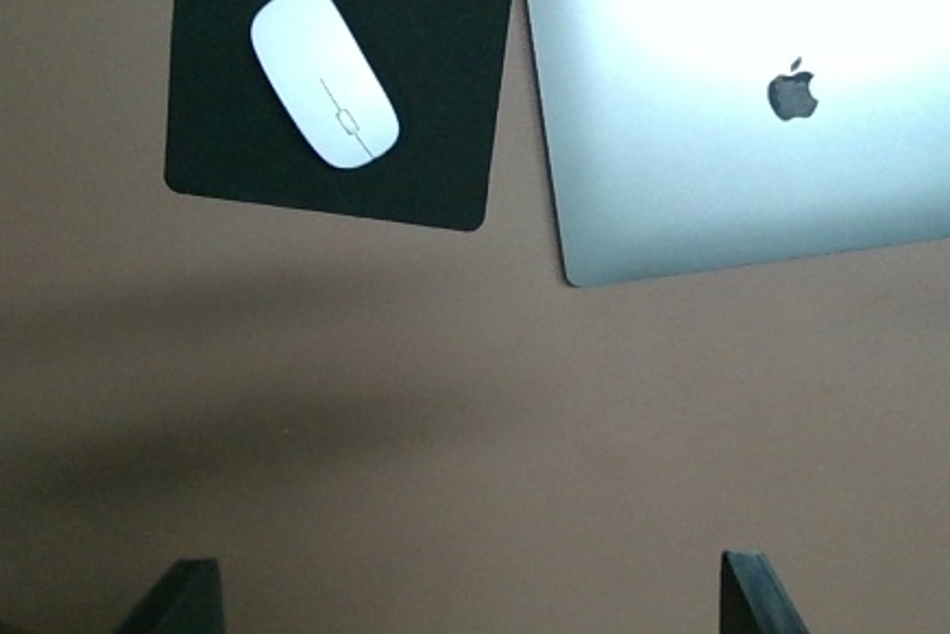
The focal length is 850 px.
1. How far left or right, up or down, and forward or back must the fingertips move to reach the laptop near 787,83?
Move 0.168 meters to the right, 0.136 meters up and 0.366 meters forward.
